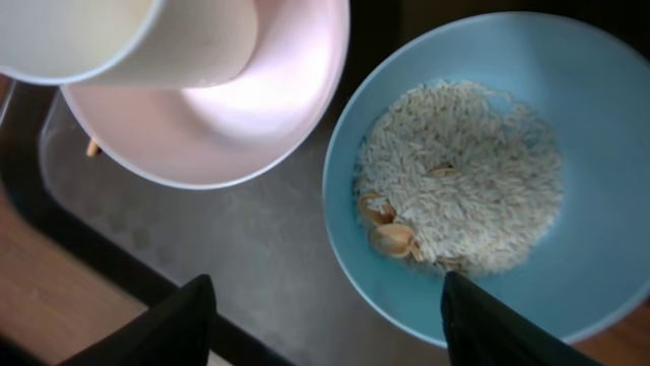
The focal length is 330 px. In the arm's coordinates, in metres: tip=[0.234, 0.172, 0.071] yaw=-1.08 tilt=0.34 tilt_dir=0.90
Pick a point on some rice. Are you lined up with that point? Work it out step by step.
Rice: pixel (459, 161)
Spot straight below the gripper: (341, 239)
Offset right in the picture ~ 0.056 m
Offset up in the picture ~ 0.037 m
Picture right, in the arm's axes = (cos(yaw), sin(yaw)) = (cos(-1.08), sin(-1.08)) = (0.471, -0.882)
Picture up, in the arm's axes = (-sin(yaw), cos(yaw)) = (0.882, 0.471)
Move = offset right * picture right + offset up * picture up = 0.056 * (0.471, -0.882) + 0.037 * (0.882, 0.471) = (0.059, -0.032) m
Target = tip + move = (0.234, 0.172) + (0.059, -0.032) = (0.293, 0.140) m
Distance to move = sqrt(0.059**2 + (-0.032)**2) = 0.067 m
Lined up (within 0.02 m)? 0.067 >= 0.02, so no
